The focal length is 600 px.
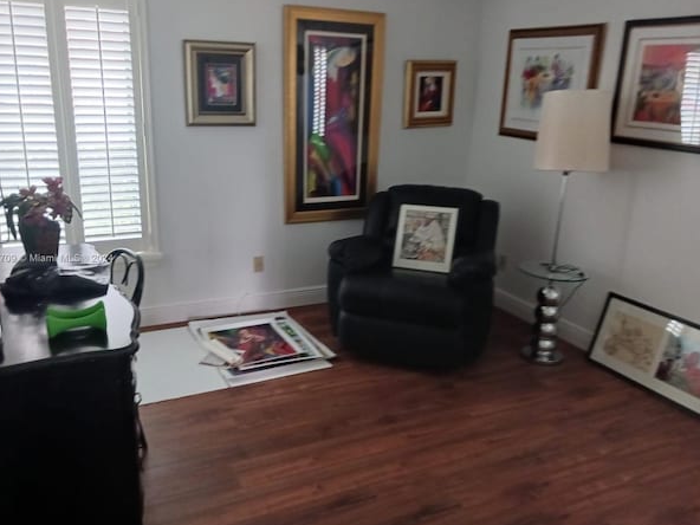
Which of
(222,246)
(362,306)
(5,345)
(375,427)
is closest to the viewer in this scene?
(5,345)

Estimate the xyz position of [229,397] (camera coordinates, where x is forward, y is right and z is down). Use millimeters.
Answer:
(2882, -575, 648)

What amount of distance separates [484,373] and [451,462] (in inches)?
34.7

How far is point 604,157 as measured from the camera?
3.08 meters

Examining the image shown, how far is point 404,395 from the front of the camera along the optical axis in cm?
298

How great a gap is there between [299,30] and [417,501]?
2.71 meters

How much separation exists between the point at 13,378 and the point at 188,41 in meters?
2.33

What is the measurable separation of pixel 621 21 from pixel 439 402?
2.21 metres

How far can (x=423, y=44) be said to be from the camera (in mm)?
4019

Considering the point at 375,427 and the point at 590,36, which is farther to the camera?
the point at 590,36

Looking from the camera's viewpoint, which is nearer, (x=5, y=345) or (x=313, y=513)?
(x=5, y=345)

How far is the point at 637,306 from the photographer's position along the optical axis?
323 centimetres

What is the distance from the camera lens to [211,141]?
3548 mm

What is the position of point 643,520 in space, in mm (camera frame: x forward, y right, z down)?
(2183, 1053, 926)

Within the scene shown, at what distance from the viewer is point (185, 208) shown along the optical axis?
11.8 ft

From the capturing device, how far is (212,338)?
3.45 meters

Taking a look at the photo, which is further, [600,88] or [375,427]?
[600,88]

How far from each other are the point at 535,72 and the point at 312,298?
6.68 ft

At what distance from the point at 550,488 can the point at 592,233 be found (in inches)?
66.4

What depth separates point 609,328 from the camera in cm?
335

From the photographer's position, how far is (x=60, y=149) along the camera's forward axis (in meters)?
3.15

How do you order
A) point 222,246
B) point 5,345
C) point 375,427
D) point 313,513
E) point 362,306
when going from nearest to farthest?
point 5,345, point 313,513, point 375,427, point 362,306, point 222,246

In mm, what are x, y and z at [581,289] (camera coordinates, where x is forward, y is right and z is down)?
(3609, 1375, 158)
